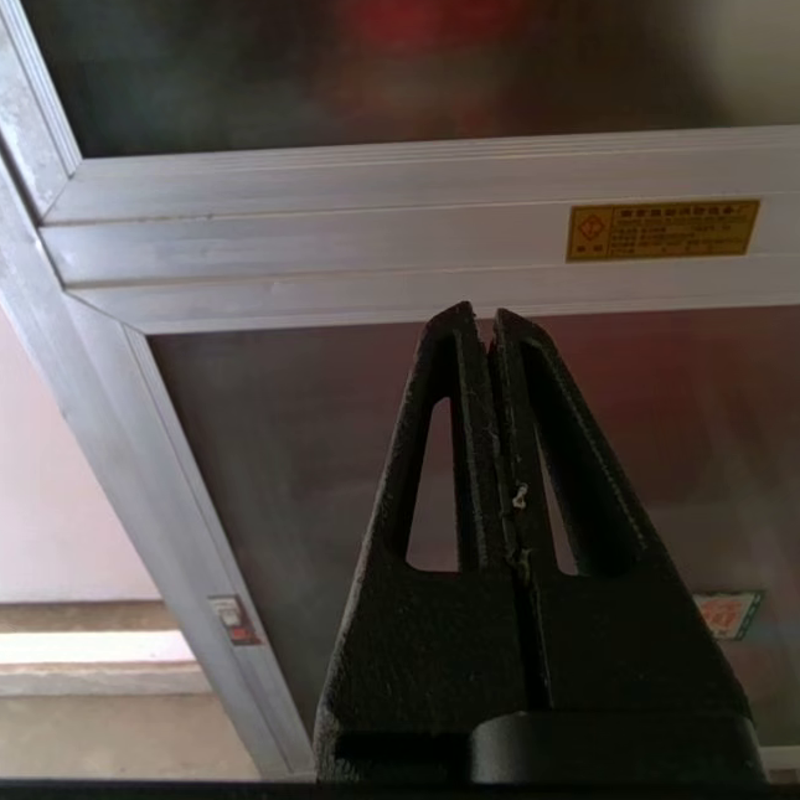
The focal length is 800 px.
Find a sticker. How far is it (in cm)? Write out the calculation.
Pixel: (669, 227)
Endpoints: (568, 234), (753, 227)
Size in pixels = √((753 − 568)² + (234 − 227)²) = 185 px
Physical size ≈ 8.9 cm
Depth = focal length × physical size ÷ size in pixels = 800 × 8.9 ÷ 185 = 38.5 cm
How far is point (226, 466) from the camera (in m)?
0.529
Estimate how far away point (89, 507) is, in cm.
94.0
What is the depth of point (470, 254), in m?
0.405
